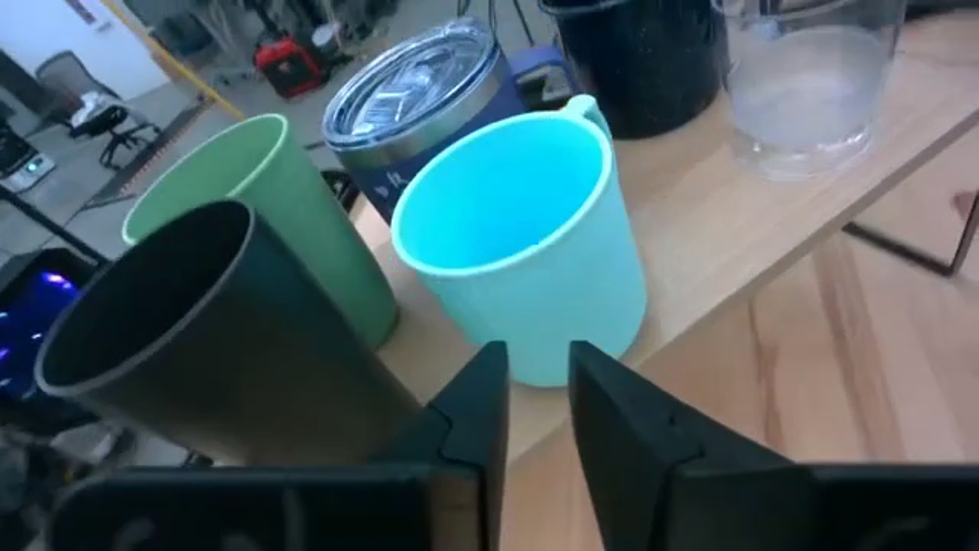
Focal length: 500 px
The span of the cyan mug at (511,231) from edge to edge is seventy-three millimetres.
The cyan mug at (511,231) lies at roughly two hundred thirty-three millimetres from the camera.
The overall length of the cyan mug at (511,231) works out to one hundred thirteen millimetres.
